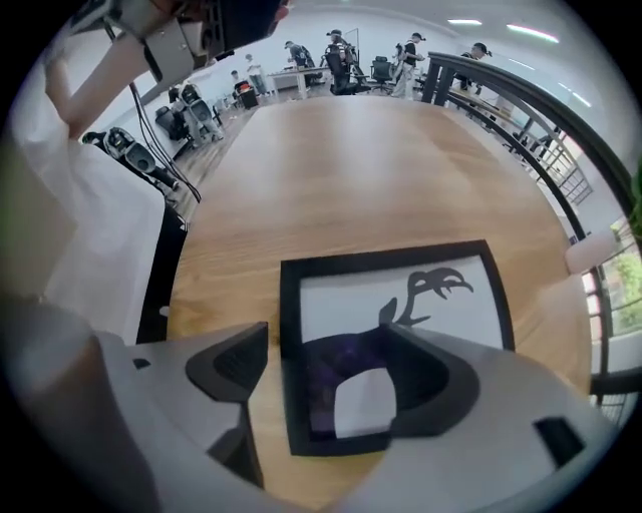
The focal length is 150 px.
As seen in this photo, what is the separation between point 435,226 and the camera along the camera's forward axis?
0.140 metres

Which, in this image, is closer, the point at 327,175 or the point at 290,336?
the point at 290,336

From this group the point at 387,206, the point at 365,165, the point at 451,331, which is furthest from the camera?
the point at 365,165

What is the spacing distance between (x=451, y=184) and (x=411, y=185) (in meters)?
0.071

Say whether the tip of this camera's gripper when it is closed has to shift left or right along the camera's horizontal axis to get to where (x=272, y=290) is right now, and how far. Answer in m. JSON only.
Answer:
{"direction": "left", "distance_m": 0.038}

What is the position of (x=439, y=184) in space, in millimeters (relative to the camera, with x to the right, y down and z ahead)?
(161, -95, 170)

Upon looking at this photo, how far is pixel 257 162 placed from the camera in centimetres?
22.7

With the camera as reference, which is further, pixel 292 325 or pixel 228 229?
pixel 228 229

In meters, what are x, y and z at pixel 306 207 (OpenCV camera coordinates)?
(-0.020, -0.052, 0.167)

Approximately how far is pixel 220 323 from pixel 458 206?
0.303 metres

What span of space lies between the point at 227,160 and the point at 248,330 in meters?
0.331

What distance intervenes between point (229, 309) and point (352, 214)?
15.3cm

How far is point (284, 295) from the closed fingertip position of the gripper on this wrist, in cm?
3.6

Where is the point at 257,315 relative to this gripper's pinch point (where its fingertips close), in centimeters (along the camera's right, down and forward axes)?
(-5.0, 0.0, 1.3)

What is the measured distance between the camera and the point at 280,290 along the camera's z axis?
126mm

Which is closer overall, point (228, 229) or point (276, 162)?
point (228, 229)

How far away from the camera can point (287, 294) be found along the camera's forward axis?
0.124 m

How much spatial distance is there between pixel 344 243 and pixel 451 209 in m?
0.144

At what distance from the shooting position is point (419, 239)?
0.135 meters

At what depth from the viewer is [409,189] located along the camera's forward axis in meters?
0.168

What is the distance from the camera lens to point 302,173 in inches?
7.77

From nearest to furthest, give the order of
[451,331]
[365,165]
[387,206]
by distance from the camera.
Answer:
1. [451,331]
2. [387,206]
3. [365,165]

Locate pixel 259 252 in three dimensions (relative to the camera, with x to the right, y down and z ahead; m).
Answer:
(-0.065, 0.000, 0.146)

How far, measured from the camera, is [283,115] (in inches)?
13.41

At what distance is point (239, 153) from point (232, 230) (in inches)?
8.32

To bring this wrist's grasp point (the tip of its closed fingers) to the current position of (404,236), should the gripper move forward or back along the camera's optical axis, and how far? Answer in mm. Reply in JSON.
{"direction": "forward", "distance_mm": 32}

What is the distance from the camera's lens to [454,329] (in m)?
0.088
